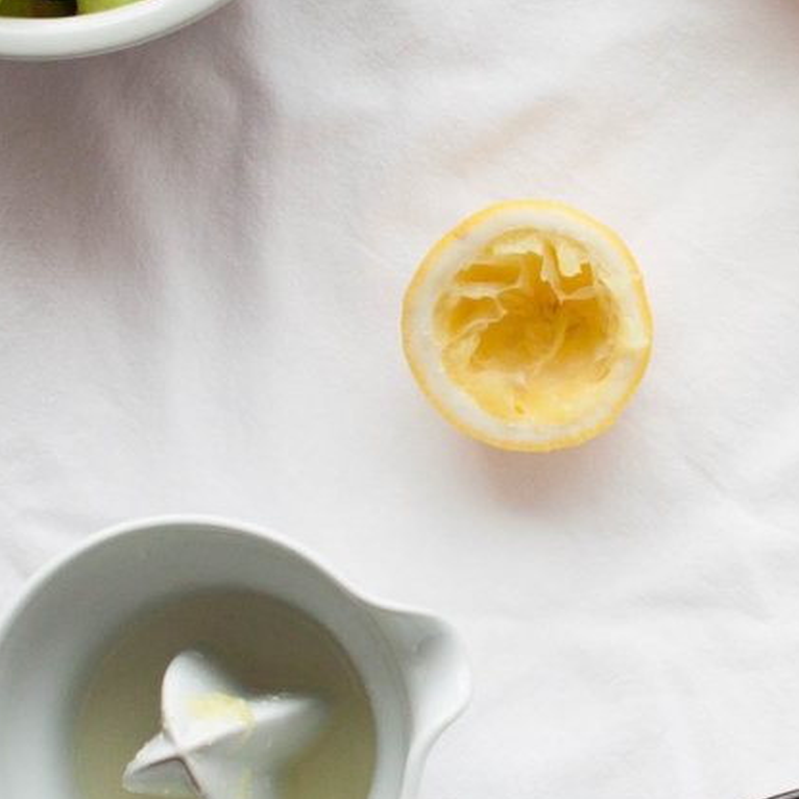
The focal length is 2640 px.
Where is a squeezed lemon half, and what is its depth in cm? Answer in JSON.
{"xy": [527, 327], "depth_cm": 69.9}
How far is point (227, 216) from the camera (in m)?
0.707
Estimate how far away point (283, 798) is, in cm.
67.8
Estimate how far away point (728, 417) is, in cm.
70.5
